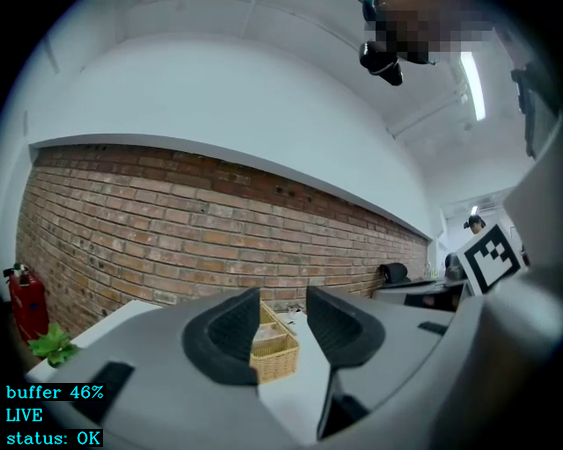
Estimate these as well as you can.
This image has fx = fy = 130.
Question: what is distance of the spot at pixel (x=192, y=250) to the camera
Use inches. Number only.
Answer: 18.8

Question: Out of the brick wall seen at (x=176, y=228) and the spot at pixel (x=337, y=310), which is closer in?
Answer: spot at pixel (x=337, y=310)

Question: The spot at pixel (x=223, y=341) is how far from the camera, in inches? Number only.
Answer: 2.4

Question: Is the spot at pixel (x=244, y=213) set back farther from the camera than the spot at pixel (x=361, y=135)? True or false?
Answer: false

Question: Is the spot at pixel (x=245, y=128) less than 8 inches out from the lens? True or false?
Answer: false

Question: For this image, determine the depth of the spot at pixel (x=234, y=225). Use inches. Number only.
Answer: 22.1

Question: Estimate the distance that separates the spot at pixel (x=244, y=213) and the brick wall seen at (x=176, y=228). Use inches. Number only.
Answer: 11.8

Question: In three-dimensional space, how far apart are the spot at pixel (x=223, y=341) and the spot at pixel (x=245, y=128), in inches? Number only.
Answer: 26.1

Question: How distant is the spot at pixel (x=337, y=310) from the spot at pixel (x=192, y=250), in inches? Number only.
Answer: 22.5

